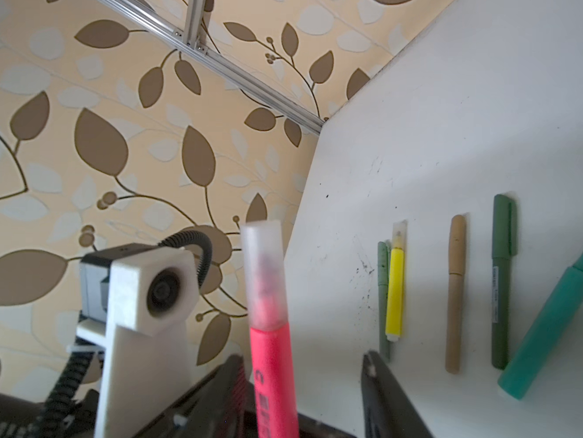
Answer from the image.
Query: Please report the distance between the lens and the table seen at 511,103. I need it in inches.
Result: Around 11.9 inches
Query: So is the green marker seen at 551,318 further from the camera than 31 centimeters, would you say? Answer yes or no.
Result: No
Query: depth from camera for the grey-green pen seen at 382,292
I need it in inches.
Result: Around 14.3 inches
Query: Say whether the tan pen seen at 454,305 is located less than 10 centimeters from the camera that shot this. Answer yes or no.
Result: No
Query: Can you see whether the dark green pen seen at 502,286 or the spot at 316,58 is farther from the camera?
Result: The spot at 316,58
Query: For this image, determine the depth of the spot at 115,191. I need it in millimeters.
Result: Around 653 millimeters
